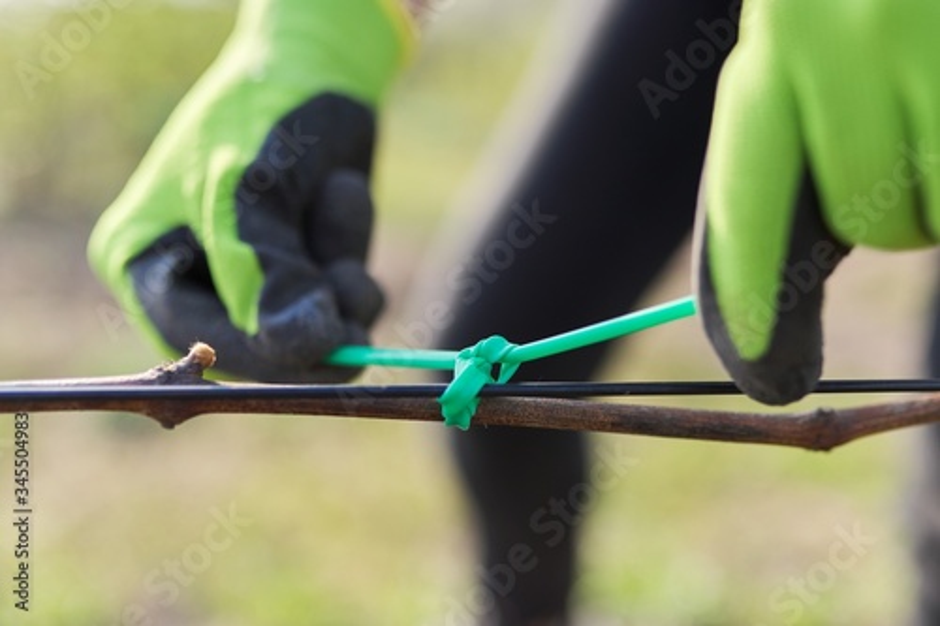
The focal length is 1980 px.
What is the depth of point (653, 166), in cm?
72.6
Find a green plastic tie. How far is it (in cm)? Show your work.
Location: (502, 354)
Edge pixels: (329, 361), (694, 313)
Size in the image = sqrt((694 - 329)**2 + (361 - 313)**2) = 368 px
Physical size ~ 9.8 cm
Distance = focal length * physical size / size in the image = 1980 * 9.8 / 368 = 52.7 cm
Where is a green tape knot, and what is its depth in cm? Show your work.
Location: (474, 378)
Edge pixels: (444, 422), (502, 337)
Size in the image = sqrt((502 - 444)**2 + (422 - 337)**2) = 103 px
Physical size ~ 2.7 cm
Distance = focal length * physical size / size in the image = 1980 * 2.7 / 103 = 51.9 cm
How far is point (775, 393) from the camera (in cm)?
51.6
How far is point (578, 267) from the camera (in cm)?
74.4
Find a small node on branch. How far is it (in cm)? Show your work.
Location: (185, 369)
Edge pixels: (130, 380), (215, 356)
Size in the image = sqrt((215 - 130)**2 + (380 - 356)**2) = 88 px
Physical size ~ 2.3 cm
Distance = focal length * physical size / size in the image = 1980 * 2.3 / 88 = 51.8 cm
